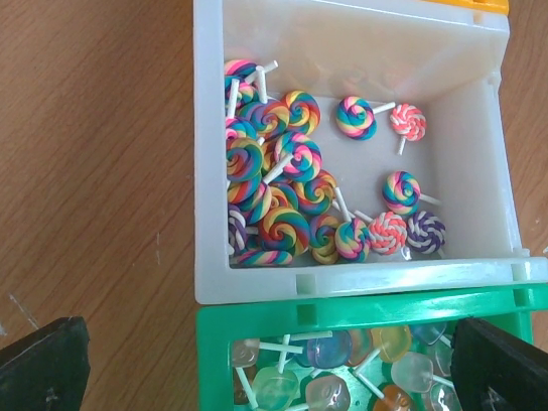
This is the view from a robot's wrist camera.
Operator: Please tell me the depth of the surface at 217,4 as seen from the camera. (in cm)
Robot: approx. 14.0 cm
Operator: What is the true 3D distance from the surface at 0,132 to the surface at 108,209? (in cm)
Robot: approx. 6.1 cm
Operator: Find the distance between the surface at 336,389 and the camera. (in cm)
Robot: approx. 19.8 cm
